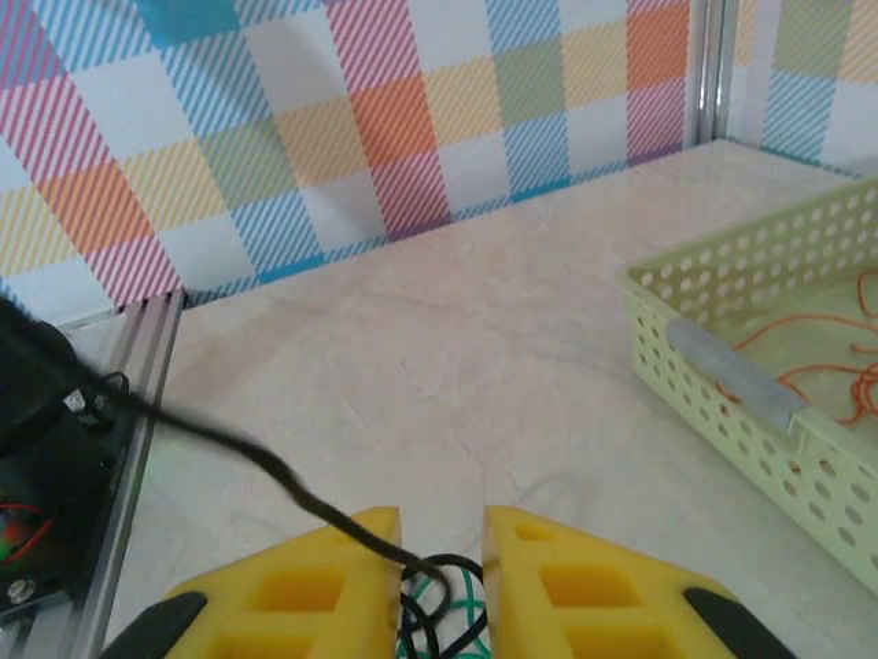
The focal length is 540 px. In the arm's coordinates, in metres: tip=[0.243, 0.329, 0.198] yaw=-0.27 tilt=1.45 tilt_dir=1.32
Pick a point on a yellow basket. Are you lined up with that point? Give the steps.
Yellow basket: at (705, 294)
Where the gripper would land if it went straight down: below the image
Error right in the image ~ 0.162 m
Error up in the image ~ 0.261 m
Image right, in the arm's axes = (cos(yaw), sin(yaw)) = (cos(-0.27), sin(-0.27)) = (0.964, -0.267)
Image up, in the arm's axes = (-sin(yaw), cos(yaw)) = (0.267, 0.964)
Move = error right * image right + error up * image up = 0.162 * (0.964, -0.267) + 0.261 * (0.267, 0.964) = (0.226, 0.208) m
Target = tip + move = (0.243, 0.329) + (0.226, 0.208) = (0.469, 0.537) m
Length of the move = sqrt(0.226**2 + 0.208**2) = 0.307 m
Lined up (within 0.02 m)? 0.307 >= 0.02, so no
